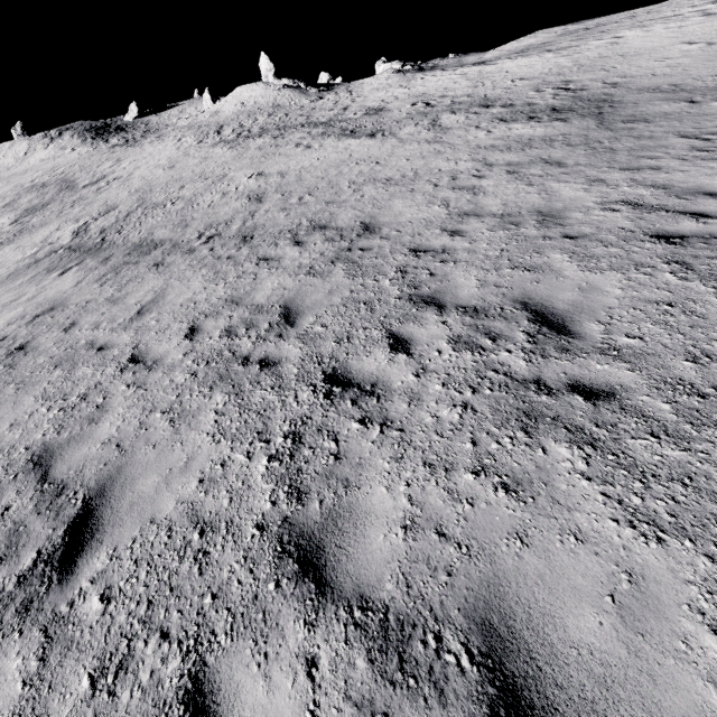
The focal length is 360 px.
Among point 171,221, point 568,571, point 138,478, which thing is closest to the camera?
point 568,571

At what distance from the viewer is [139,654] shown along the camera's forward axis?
2596 mm

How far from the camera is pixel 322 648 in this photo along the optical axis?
2.39 metres

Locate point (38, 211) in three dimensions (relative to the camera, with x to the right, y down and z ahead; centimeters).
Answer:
(-2304, -1061, 2583)

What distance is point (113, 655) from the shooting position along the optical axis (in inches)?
103

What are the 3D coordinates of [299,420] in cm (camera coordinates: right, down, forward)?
(-69, 73, 421)

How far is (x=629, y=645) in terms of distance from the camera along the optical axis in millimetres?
2068

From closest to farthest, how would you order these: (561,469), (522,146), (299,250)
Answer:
(561,469), (299,250), (522,146)

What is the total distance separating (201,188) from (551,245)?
18.0m

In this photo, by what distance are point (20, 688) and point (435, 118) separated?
73.3 ft

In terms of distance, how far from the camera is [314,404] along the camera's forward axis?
4387mm

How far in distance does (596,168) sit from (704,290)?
6.37 meters

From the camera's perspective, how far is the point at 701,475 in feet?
8.99

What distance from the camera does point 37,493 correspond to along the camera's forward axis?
4195 mm

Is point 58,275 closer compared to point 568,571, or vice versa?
point 568,571

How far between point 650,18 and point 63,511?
42306 mm

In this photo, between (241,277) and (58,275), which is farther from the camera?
(58,275)

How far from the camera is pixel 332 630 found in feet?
8.07

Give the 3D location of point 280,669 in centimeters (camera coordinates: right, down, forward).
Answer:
(-51, 204, 235)

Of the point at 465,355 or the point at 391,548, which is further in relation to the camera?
the point at 465,355

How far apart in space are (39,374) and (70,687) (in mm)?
6197

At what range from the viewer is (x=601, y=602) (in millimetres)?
2256

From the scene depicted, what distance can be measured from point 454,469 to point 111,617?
3.05 metres
